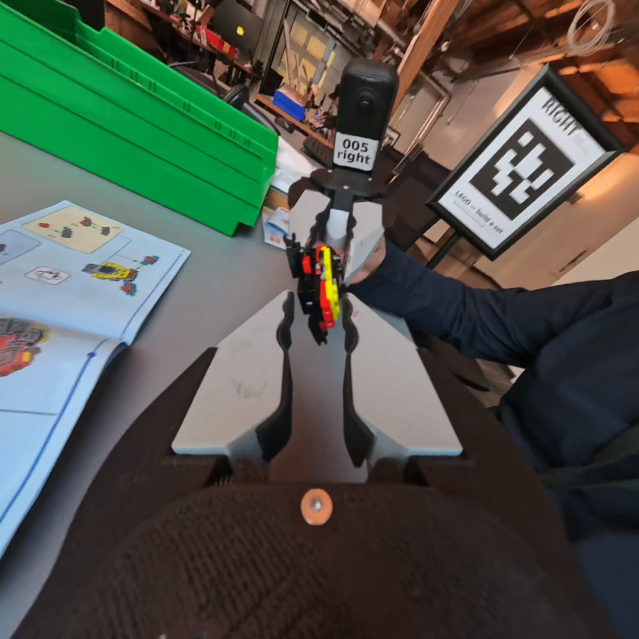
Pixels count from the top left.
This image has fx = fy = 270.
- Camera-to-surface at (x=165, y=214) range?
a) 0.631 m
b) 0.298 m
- b) 0.298 m
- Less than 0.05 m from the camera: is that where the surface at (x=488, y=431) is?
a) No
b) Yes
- a) No
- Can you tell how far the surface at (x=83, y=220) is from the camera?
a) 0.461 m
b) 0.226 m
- b) 0.226 m
